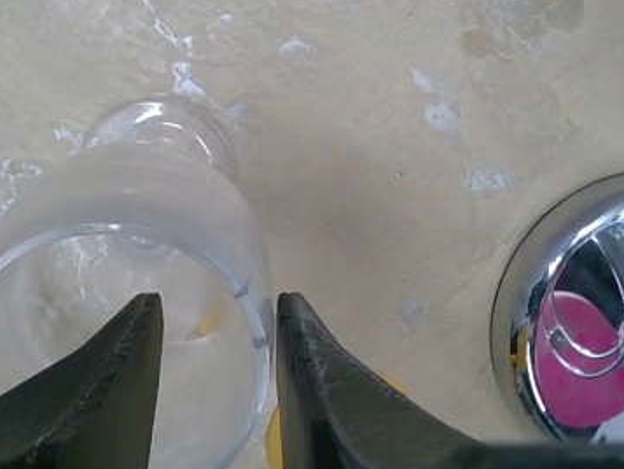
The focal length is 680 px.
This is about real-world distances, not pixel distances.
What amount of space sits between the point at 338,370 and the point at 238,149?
0.668 feet

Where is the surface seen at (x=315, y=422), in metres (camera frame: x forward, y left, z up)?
(0.082, 0.000, -0.022)

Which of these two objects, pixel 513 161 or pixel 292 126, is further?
pixel 513 161

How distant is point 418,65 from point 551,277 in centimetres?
11.1

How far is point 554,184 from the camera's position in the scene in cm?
32.2

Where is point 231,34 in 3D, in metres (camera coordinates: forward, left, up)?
(0.282, 0.034, 0.085)

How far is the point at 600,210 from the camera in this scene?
12.30 inches

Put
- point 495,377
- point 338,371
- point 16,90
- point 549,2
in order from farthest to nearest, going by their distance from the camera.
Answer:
point 495,377 > point 549,2 > point 16,90 > point 338,371

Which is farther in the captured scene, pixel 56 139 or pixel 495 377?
pixel 495 377

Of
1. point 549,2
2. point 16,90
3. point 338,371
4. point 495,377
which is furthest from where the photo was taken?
point 495,377

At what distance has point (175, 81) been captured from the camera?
0.925 ft

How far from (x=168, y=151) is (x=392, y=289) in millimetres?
120

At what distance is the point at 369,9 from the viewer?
290 mm

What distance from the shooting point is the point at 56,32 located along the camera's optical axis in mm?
269

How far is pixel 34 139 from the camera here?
276mm

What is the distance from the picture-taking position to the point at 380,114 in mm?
300

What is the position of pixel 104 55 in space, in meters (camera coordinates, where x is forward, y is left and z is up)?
(0.274, 0.087, 0.075)

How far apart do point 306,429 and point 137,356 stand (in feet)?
0.13

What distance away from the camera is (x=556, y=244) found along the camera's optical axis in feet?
1.03

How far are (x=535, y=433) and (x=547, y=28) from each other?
18.9 cm

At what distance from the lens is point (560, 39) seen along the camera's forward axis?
308 mm

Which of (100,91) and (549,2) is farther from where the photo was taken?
(549,2)

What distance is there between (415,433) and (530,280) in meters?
0.25
